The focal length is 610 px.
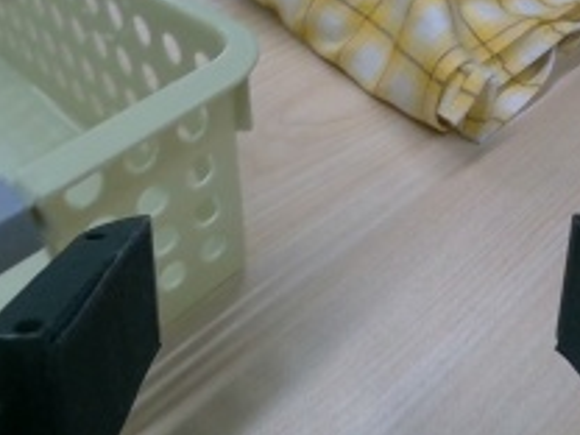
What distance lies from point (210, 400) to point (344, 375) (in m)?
0.039

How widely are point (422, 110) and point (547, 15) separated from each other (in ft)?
0.326

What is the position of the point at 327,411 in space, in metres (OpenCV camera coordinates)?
(0.011, 0.054, 0.168)

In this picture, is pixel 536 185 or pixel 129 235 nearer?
pixel 129 235

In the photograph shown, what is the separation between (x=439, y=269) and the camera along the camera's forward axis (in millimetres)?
201

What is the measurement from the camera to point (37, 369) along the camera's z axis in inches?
2.64

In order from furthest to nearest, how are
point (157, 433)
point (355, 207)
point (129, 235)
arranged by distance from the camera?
point (355, 207) → point (157, 433) → point (129, 235)

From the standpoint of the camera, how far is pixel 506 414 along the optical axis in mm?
164

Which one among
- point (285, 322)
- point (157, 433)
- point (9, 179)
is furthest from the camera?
point (285, 322)

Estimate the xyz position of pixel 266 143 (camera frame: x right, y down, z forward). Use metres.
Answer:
(-0.010, -0.031, 0.252)

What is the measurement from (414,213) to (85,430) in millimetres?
164

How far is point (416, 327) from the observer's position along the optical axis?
7.30 inches

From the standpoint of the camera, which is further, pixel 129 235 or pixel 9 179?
pixel 9 179

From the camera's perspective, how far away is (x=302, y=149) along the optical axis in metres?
0.248

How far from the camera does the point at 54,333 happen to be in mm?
68

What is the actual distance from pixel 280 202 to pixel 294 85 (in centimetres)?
7.8

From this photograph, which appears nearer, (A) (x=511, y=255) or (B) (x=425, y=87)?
(A) (x=511, y=255)

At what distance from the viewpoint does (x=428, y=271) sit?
20.0cm

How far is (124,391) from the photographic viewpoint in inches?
3.40

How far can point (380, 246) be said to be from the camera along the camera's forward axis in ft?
0.685

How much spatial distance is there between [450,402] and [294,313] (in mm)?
54

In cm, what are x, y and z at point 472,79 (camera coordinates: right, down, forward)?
(7.0, -5.3, 22.8)

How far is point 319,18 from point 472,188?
0.118m
